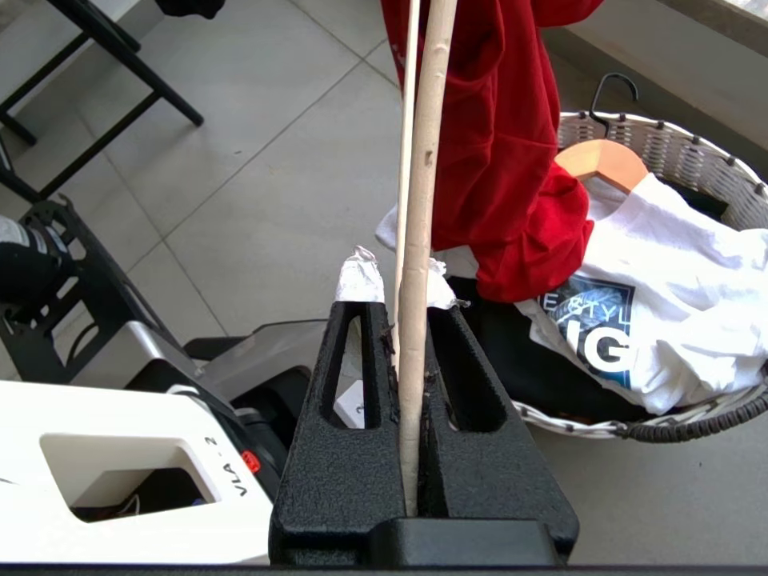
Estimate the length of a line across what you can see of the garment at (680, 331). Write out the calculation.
Physical size: about 18.6 cm
Edges: (649, 411), (722, 225)
Apparent size = sqrt((722 - 649)^2 + (411 - 225)^2) = 200 px
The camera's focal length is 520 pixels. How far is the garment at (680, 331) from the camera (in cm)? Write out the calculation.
Distance from the camera = focal length * physical size / apparent size = 520 * 18.6 / 200 = 48.4 cm
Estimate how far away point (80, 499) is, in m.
0.373
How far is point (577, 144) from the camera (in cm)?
61.3
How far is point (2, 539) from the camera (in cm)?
22.4
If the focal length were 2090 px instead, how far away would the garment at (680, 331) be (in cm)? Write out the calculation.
Distance from the camera = focal length * physical size / apparent size = 2090 * 18.6 / 200 = 194.4 cm
